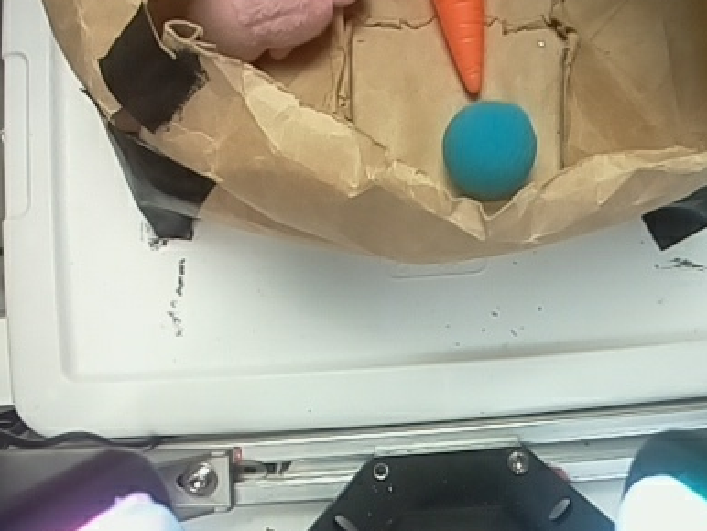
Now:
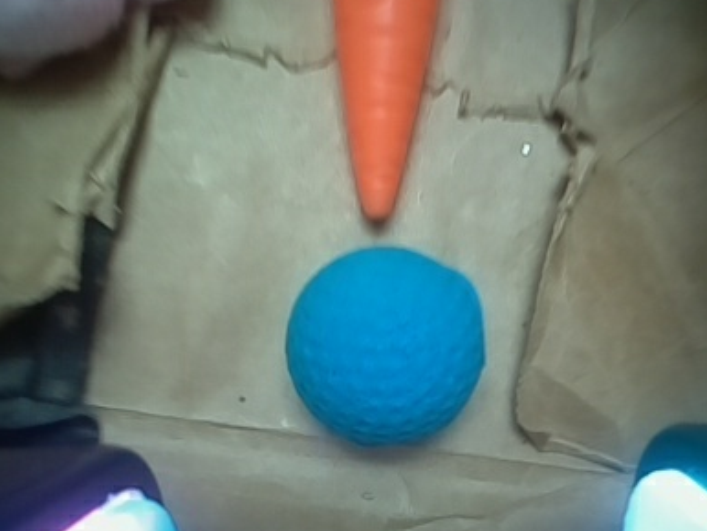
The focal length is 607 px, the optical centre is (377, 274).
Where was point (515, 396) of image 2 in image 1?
[560, 165]
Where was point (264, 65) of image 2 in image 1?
[400, 28]
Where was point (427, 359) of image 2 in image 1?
[516, 137]
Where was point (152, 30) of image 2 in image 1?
[345, 21]
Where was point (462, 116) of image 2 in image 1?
[505, 33]
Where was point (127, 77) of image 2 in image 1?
[338, 47]
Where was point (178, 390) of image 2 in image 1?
[395, 194]
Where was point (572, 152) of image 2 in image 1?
[565, 39]
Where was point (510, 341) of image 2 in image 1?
[552, 140]
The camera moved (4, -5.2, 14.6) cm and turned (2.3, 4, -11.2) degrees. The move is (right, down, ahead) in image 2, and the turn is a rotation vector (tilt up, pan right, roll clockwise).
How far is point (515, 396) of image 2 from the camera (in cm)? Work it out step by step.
In image 1: (560, 165)
Lens distortion: small
Without the rotation = (560, 165) rotated by (-2.3, -4, 11.2) degrees = (529, 224)
Disparity in y = 224 - 396 = -172 px
Pixels from centre = 224 - 274 = -50 px
Depth = (focal length * move down - pixels from centre * move ahead) / disparity = (607 * (-5.2) - (-50) * 14.6) / (-172) = (-3156.4 - (-730)) / (-172) = -2426.4 / (-172) = 14.1 cm
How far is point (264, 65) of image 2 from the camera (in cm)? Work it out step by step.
In image 1: (400, 28)
Lens distortion: small
Without the rotation = (400, 28) rotated by (-2.3, -4, 11.2) degrees = (402, 61)
Disparity in x = 402 - 264 = 138 px
Pixels from centre = 402 - 377 = 25 px
Depth = (focal length * move right - pixels from centre * move ahead) / disparity = (607 * 4 - 25 * 14.6) / 138 = (2428 - 365) / 138 = 2063 / 138 = 14.9 cm
